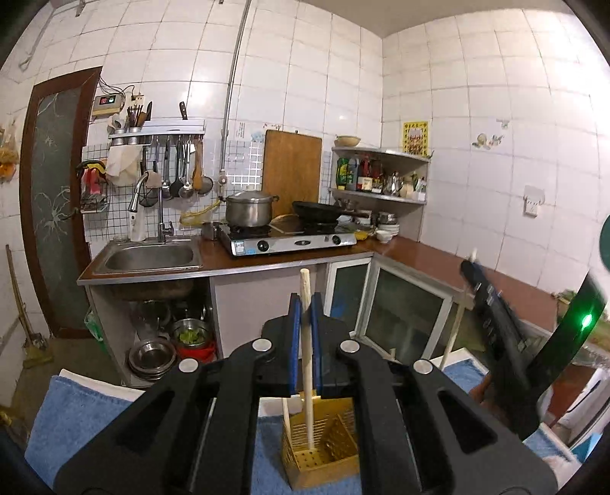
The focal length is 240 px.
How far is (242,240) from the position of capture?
3.390 feet

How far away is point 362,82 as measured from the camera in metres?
1.67

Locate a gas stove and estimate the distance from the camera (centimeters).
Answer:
(290, 244), 114.8 centimeters

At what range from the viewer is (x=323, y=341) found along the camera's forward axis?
83 millimetres

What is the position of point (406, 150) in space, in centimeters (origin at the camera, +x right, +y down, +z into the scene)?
(83.5, -75.4, 169.9)

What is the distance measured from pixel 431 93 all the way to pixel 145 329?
2.65 meters

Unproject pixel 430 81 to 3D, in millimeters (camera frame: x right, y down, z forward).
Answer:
(999, -1284, 1346)

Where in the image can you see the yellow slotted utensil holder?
(332, 449)

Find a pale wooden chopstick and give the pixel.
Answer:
(308,366)

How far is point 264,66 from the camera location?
4.144ft

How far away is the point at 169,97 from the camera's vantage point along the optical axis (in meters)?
1.05

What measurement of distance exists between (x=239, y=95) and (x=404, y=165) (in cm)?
130.3

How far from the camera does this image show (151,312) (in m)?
1.18

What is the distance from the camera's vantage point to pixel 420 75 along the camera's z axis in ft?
4.61

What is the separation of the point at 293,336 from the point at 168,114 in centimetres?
151.7

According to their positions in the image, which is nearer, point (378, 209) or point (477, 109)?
point (477, 109)

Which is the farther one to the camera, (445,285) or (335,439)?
(445,285)

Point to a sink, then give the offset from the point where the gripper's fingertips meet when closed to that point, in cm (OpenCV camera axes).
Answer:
[149, 259], offset (-73.1, 4.3, 80.5)

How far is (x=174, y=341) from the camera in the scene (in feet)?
3.40

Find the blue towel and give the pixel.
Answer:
[69, 411]

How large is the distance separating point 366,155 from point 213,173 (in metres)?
1.08

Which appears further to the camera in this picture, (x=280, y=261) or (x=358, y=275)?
(x=358, y=275)
